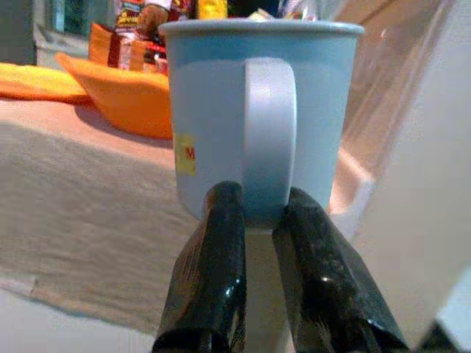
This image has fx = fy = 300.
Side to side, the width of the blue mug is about 7 cm.
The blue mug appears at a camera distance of 8 cm.
